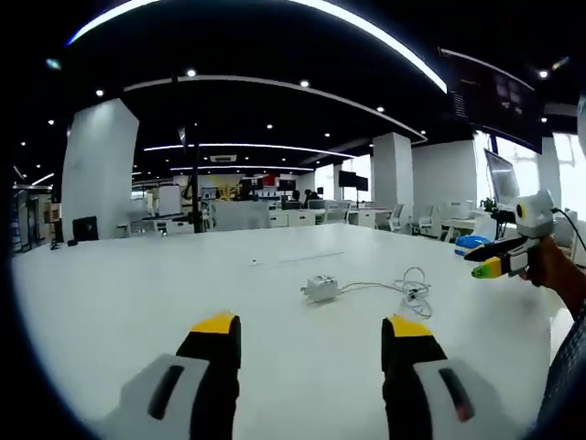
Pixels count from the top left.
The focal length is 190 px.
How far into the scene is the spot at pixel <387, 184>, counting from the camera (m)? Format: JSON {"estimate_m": 4.23}
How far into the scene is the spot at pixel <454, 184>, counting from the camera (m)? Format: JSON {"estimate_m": 3.65}
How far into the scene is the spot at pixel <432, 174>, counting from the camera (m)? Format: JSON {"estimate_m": 4.23}
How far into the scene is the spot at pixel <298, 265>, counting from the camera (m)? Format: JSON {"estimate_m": 0.48}
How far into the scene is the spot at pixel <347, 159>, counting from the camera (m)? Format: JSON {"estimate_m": 5.80}
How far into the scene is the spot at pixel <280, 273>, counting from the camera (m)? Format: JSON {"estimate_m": 0.42}
